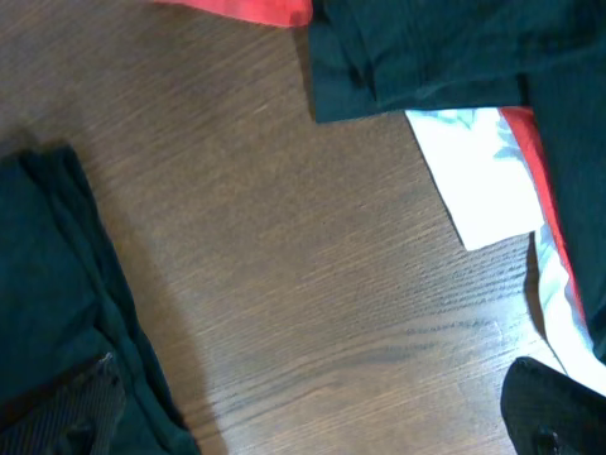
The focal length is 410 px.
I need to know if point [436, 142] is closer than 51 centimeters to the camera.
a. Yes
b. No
a

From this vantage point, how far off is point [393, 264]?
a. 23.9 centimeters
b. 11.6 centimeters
a

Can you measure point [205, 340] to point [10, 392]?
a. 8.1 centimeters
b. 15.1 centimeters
b

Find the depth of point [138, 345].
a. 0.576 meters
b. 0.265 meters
b

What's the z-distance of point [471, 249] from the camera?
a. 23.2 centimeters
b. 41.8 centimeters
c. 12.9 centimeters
a

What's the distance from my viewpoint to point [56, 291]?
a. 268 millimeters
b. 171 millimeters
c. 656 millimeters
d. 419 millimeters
a

